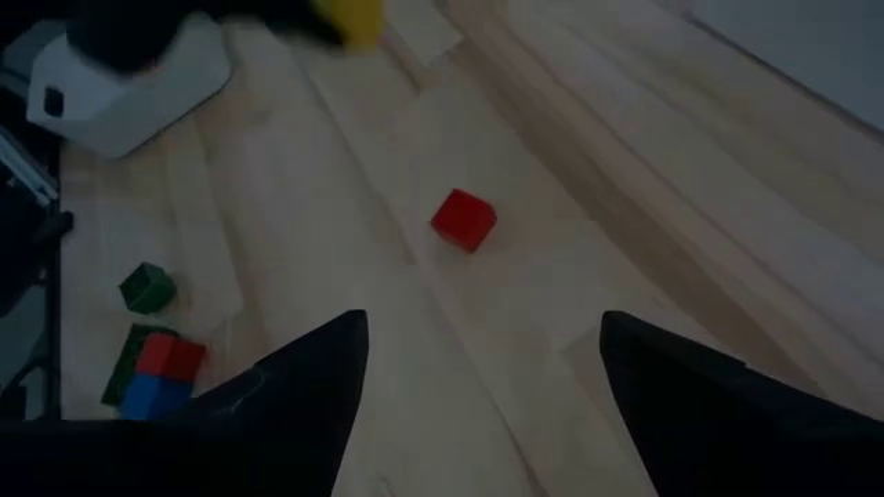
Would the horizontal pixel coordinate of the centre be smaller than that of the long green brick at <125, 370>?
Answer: no
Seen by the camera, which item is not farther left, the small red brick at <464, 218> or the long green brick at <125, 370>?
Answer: the small red brick
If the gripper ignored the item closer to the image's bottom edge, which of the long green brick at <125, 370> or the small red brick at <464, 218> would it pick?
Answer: the small red brick
